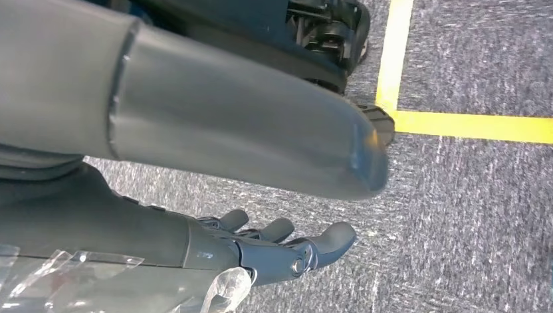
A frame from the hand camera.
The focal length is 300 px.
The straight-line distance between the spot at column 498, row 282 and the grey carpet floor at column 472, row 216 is 3cm.
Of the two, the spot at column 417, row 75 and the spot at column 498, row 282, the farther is the spot at column 417, row 75.
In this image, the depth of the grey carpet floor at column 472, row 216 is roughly 14cm.
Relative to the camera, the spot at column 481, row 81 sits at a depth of 15cm.
